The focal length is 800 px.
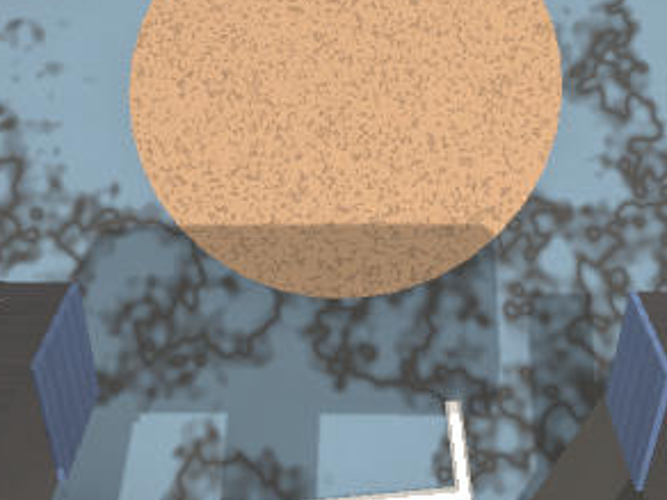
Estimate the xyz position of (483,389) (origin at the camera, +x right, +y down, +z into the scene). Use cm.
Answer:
(2.9, 2.7, 16.0)

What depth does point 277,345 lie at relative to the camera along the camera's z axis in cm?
16.5

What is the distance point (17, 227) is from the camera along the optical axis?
17.2 cm

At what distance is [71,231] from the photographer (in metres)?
0.170

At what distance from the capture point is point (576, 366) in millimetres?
159

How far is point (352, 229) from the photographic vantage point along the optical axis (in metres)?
0.161

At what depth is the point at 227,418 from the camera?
0.540ft

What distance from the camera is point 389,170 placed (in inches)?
6.33

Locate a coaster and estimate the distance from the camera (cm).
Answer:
[346, 90], 16.3 cm

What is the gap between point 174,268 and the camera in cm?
16.8
